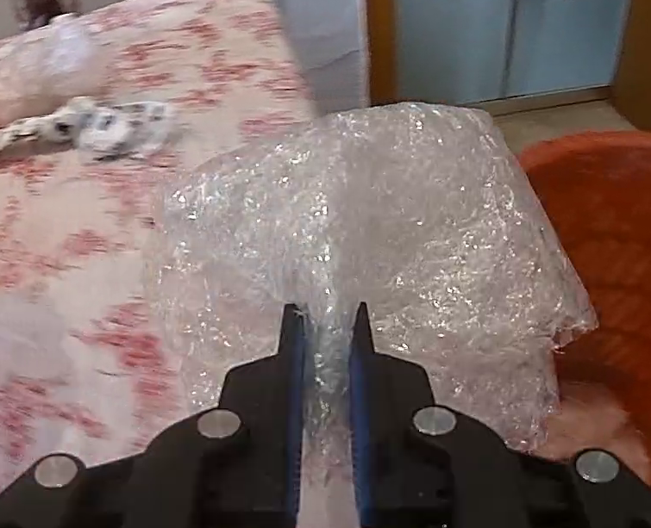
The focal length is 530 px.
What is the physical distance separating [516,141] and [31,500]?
1.604 metres

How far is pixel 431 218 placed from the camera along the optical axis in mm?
128

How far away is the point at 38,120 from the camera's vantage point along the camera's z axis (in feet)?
1.012

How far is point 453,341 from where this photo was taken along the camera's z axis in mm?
121

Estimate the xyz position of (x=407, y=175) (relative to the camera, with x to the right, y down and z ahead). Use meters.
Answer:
(0.020, -0.022, 0.129)

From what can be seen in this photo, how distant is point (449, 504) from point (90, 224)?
0.245 metres

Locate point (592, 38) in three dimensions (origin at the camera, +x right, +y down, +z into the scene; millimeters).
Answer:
(875, -706, 1447)

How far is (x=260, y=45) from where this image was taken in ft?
1.295

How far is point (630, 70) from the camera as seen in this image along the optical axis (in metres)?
1.452

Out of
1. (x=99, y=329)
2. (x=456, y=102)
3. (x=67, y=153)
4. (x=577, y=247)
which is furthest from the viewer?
(x=456, y=102)

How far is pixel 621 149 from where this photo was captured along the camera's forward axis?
29.0cm

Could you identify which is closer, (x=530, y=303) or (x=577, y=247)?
(x=530, y=303)

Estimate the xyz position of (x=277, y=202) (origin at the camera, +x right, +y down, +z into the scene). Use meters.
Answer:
(-0.012, -0.015, 0.127)

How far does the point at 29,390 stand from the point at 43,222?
4.29 inches

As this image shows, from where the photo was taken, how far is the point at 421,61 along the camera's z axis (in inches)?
55.75

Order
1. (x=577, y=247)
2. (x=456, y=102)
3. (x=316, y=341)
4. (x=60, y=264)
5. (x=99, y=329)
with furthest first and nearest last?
1. (x=456, y=102)
2. (x=577, y=247)
3. (x=60, y=264)
4. (x=99, y=329)
5. (x=316, y=341)

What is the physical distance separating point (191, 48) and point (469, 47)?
1.223 metres

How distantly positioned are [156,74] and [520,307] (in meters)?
0.343

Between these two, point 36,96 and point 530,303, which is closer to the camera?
point 530,303

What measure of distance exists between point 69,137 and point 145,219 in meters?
0.104

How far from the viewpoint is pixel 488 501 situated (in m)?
0.064

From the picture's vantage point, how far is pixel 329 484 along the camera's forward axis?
0.550ft
